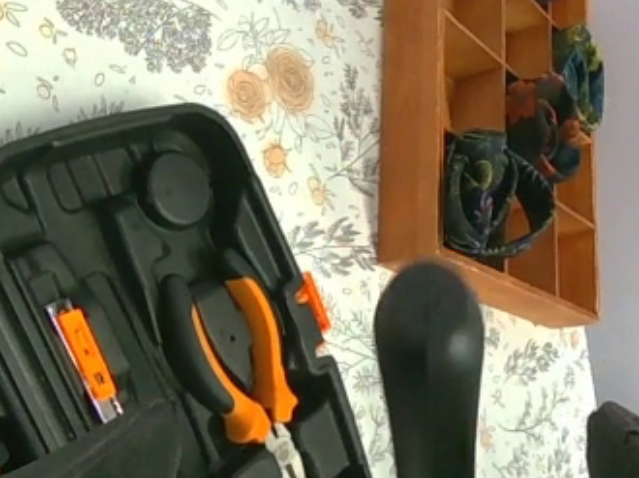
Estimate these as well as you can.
Q1. Compared with panning left, does panning the camera right carry more or less chance of the black case seen at x=37, y=242 blocking the middle of the view?
A: less
B: more
A1. A

Q2. Splitting the photo into two halves along a vertical line through the gripper, is the pliers seen at x=258, y=417 missing from the right or left part?
A: left
B: right
A2. B

